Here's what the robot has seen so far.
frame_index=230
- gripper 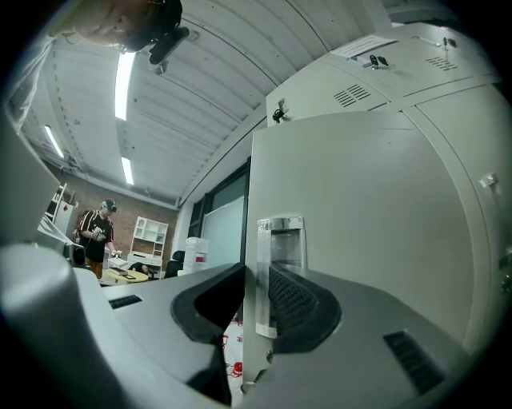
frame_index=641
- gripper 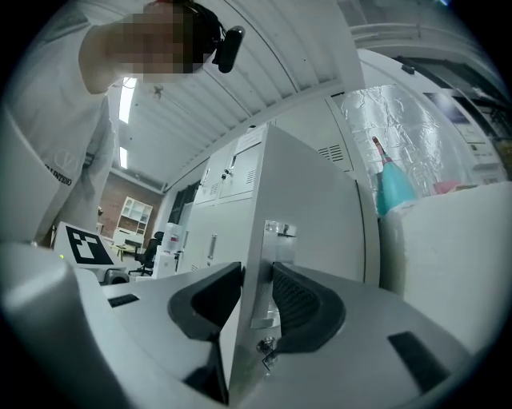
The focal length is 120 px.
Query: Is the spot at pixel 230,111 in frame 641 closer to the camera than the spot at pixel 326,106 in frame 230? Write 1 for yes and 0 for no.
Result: 0
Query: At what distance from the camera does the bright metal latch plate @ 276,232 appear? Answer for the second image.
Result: around 0.4 ft
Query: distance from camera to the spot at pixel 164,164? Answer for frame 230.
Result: around 7.3 ft
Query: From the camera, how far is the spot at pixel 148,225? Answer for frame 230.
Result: around 9.9 ft
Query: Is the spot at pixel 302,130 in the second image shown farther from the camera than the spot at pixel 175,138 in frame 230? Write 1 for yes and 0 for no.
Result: 0
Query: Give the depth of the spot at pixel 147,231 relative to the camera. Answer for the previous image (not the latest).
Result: around 9.6 ft
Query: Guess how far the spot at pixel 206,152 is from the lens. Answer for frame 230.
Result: around 6.7 ft
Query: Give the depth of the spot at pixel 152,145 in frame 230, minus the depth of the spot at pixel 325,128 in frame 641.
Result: 4.5 ft
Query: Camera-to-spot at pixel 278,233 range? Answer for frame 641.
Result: around 0.4 ft
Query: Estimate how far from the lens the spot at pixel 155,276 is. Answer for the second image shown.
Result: around 4.3 ft
